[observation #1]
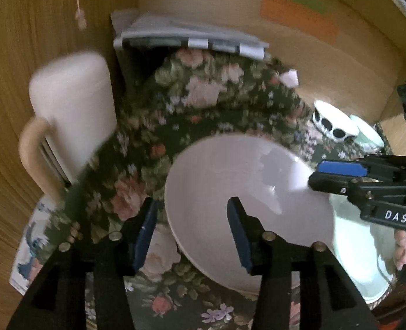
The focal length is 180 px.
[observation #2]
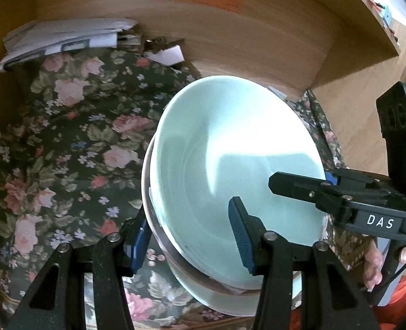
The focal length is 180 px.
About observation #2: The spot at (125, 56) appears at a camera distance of 8.6 inches.
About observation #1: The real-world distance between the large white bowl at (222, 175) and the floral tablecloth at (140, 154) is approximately 4.3 inches.
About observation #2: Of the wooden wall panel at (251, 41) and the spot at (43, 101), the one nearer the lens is the spot at (43, 101).
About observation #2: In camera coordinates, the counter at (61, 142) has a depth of 8.1 inches.
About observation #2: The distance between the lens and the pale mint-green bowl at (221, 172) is 5.9 inches.
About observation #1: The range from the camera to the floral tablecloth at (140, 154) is 8.7 inches.
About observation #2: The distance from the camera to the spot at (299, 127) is 5.8 inches.
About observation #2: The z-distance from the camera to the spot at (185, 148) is 5.1 inches.
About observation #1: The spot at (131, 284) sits 4.8 inches from the camera.
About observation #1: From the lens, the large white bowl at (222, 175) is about 7.1 inches away.
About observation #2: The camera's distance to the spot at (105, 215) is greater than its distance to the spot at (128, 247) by 4.0 inches.
